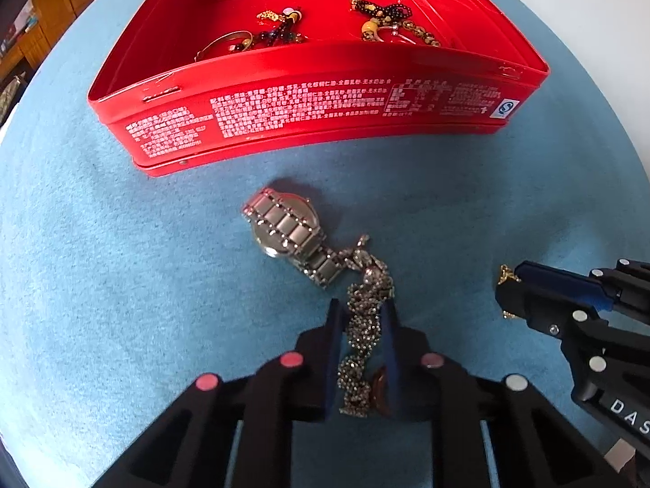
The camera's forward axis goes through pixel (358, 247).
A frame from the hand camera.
Operator: Report x, y, z in mm for the silver watch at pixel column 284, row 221, relative to the camera, with axes x forward, y left, z up.
Robot: (116, 34, 9)
